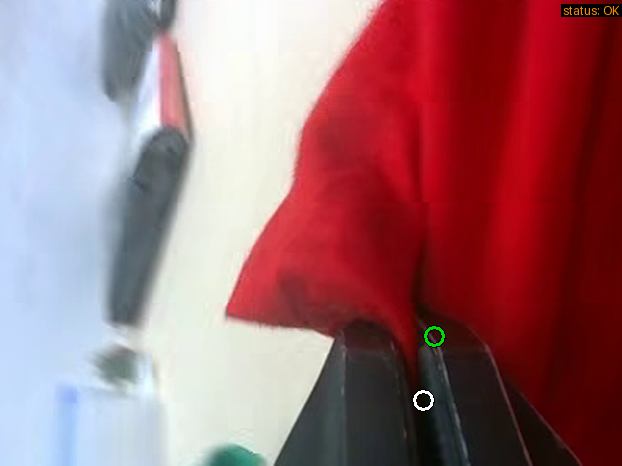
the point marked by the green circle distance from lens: 8 centimeters
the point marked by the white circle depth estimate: 7 centimeters
